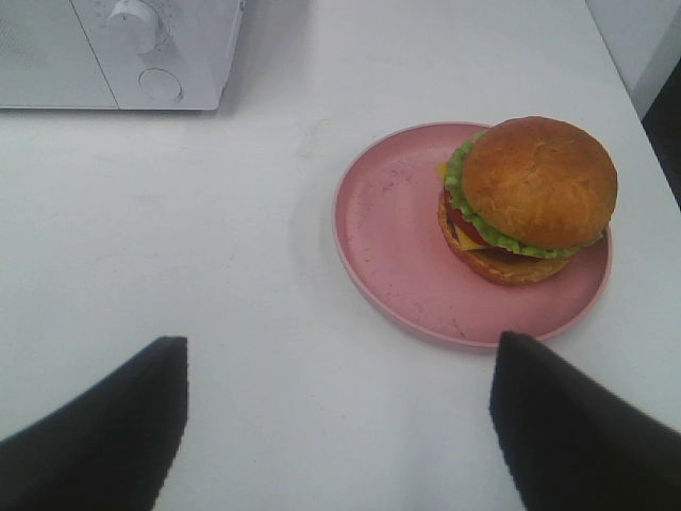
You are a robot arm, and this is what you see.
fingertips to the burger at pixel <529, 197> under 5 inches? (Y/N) N.
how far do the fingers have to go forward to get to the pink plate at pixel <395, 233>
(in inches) 11.5 inches.
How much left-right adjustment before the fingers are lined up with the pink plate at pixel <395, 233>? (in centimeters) Right 5.0 centimeters.
